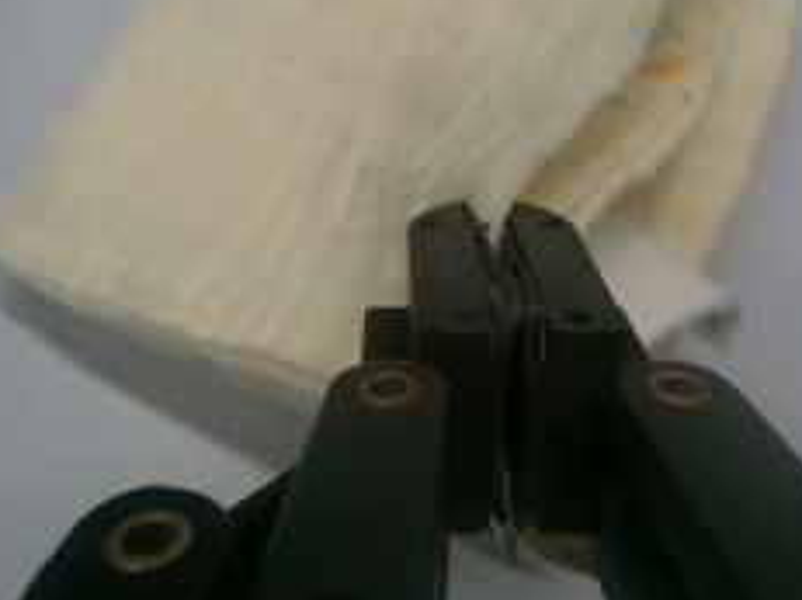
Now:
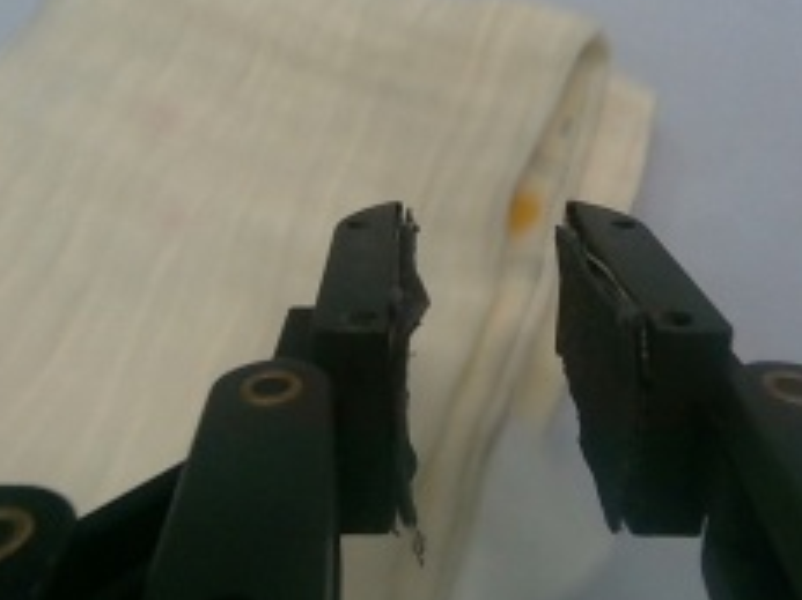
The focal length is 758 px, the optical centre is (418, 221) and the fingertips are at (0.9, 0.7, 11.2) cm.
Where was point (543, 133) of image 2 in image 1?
[685, 11]
